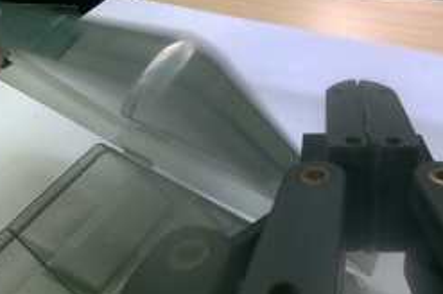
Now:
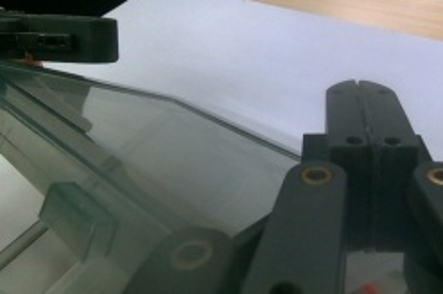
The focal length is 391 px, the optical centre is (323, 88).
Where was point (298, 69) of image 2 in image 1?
[250, 83]
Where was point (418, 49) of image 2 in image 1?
[372, 56]
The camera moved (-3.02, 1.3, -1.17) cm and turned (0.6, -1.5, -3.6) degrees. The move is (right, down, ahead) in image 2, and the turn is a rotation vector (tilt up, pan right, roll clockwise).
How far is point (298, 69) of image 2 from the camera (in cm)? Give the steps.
Same point in image 1: (250, 83)
Lens distortion: small
With the camera's turn undone = (250, 83) rotated by (-0.6, 1.5, 3.6) degrees = (261, 83)
Parallax in x = 261 − 298 = -37 px
Pixels from centre = 261 − 323 = -62 px
Depth = (focal length × move right − pixels from centre × move ahead) ÷ parallax = (391 × (-3.02) − (-62) × (-1.17)) ÷ (-37) = (-1180.82 − 72.54) ÷ (-37) = -1253.36 ÷ (-37) = 33.9 cm
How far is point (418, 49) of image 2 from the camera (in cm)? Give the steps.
Same point in image 1: (372, 56)
Lens distortion: small
With the camera's turn undone = (372, 56) rotated by (-0.6, 1.5, 3.6) degrees = (384, 63)
Parallax in x = 384 − 418 = -34 px
Pixels from centre = 384 − 323 = 61 px
Depth = (focal length × move right − pixels from centre × move ahead) ÷ parallax = (391 × (-3.02) − 61 × (-1.17)) ÷ (-34) = (-1180.82 − (-71.37)) ÷ (-34) = -1109.45 ÷ (-34) = 32.6 cm
